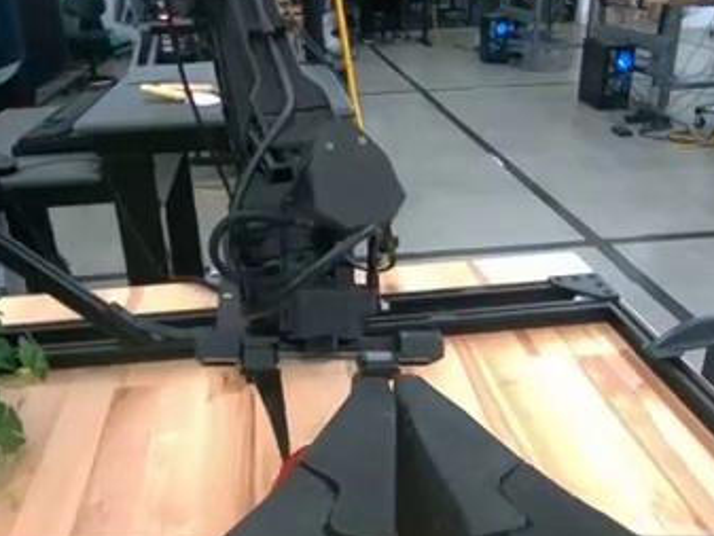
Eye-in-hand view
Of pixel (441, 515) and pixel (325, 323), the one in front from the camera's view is pixel (441, 515).
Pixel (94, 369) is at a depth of 0.698 meters.
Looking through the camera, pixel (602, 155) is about 4.375 meters away.
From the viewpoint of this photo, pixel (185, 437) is 0.596 meters away.
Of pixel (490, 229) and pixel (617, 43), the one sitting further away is pixel (617, 43).
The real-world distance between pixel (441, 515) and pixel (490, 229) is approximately 3.331 meters.
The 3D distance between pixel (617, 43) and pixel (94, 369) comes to 5.341 meters.
